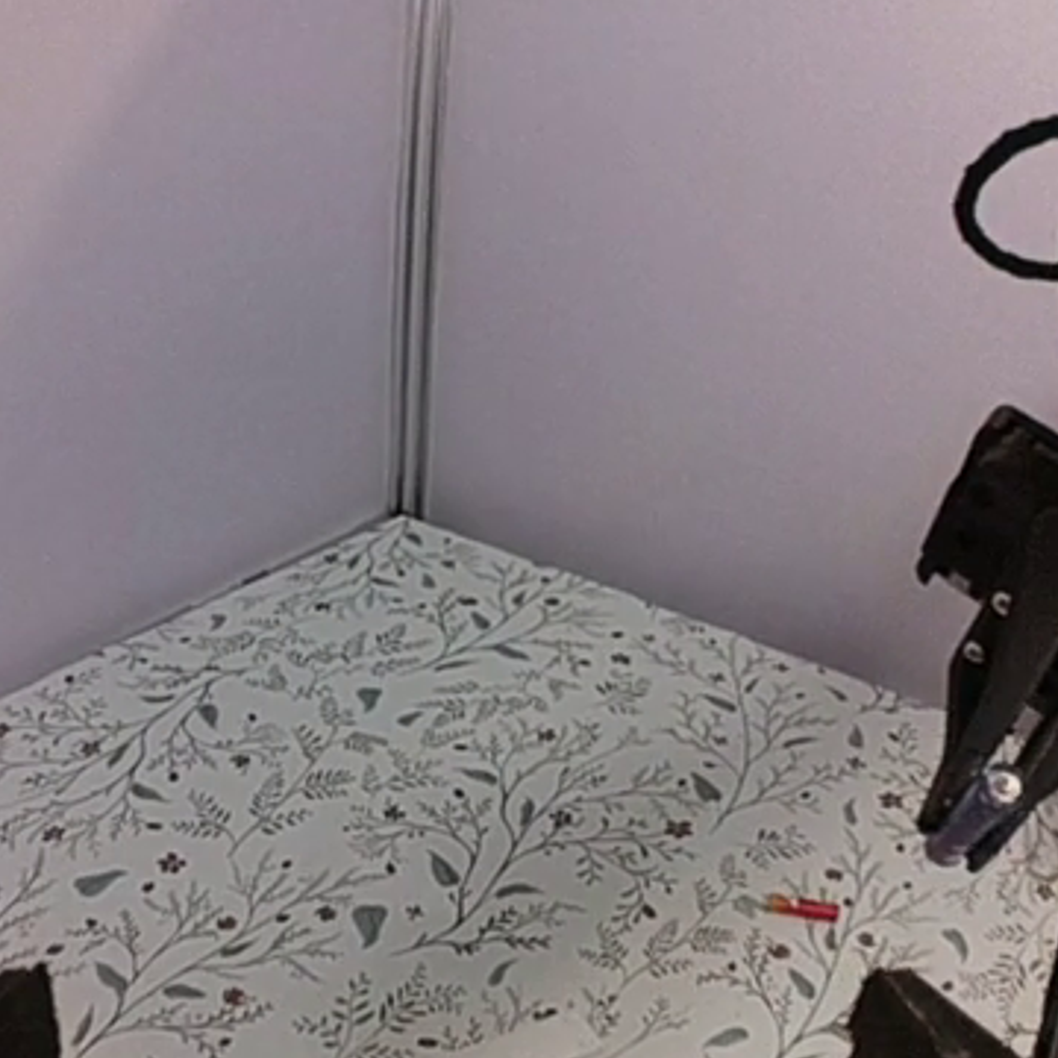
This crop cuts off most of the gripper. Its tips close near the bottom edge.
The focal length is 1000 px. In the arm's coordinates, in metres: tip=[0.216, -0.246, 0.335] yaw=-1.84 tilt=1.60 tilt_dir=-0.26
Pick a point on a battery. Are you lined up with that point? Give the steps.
Battery: at (994, 797)
Spot straight below the gripper: below the picture
Error right in the picture ~ 0.112 m
Error up in the picture ~ 0.078 m
Picture right, in the arm's axes = (cos(yaw), sin(yaw)) = (cos(-1.84), sin(-1.84)) = (-0.266, -0.964)
Picture up, in the arm's axes = (-sin(yaw), cos(yaw)) = (0.964, -0.266)
Move = error right * picture right + error up * picture up = 0.112 * (-0.266, -0.964) + 0.078 * (0.964, -0.266) = (0.045, -0.129) m
Target = tip + move = (0.216, -0.246) + (0.045, -0.129) = (0.261, -0.375) m
Distance to move = sqrt(0.045**2 + (-0.129)**2) = 0.137 m
Lined up (within 0.02 m)? 0.137 >= 0.02, so no
